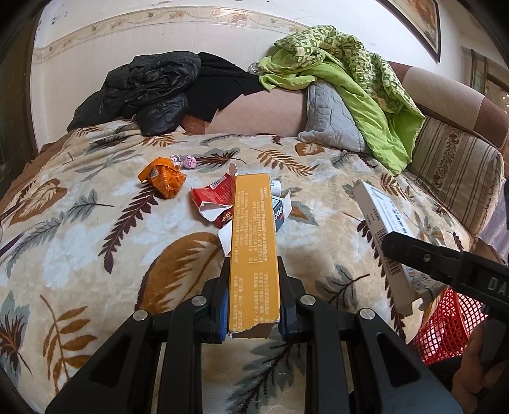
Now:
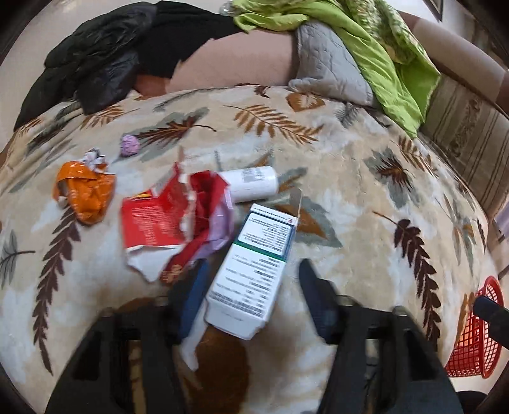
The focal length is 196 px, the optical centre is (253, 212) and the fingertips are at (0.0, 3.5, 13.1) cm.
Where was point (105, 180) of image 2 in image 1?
[182, 175]
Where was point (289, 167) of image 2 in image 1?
[290, 186]
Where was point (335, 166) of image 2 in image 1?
[321, 189]
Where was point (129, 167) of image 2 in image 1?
[191, 174]
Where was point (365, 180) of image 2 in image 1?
[341, 197]
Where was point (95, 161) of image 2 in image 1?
[176, 163]
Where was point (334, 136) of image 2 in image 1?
[324, 171]
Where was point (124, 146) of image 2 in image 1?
[188, 161]
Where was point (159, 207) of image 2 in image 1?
[216, 192]
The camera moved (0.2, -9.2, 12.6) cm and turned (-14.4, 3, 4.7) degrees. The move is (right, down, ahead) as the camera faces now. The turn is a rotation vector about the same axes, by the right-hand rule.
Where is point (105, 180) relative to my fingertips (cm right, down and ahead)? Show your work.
Match in image 1: (182, 175)
Lens distortion: too large to triangulate
Depth ~ 14.6 cm
Right of the camera ~ -14.1 cm
Down from the camera ~ -3.0 cm
From the fingertips = (right, down, depth) - fingertips = (-14.1, -3.0, 14.6) - (0.0, 3.5, 13.1) = (-14.1, -6.5, 1.5) cm
Would closing now pinch that exact spot? no
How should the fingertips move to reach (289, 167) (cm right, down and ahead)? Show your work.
Match in image 1: (290, 186)
Lens distortion: small
Without the rotation = (290, 186) rotated by (14.4, -3, -4.7) degrees = (277, 131)
Disparity in y = 131 - 167 = -36 px
Pixels from centre = 131 - 212 = -81 px
Depth = (focal length * move down - pixels from centre * move ahead) / disparity = (196 * (-9.2) - (-81) * 12.6) / (-36) = (-1803.2 - (-1020.6)) / (-36) = -782.6 / (-36) = 21.7 cm
Right of the camera = (x - centre x) * depth / focal length = (289 - 253) * 21.7 / 196 = 4.0 cm
Down from the camera = (y - centre y) * depth / focal length = (167 - 212) * 21.7 / 196 = -5.0 cm
From the fingertips = (right, down, depth) - fingertips = (4.0, -5.0, 21.7) - (0.0, 3.5, 13.1) = (4.0, -8.5, 8.6) cm
Would closing now pinch that exact spot? no
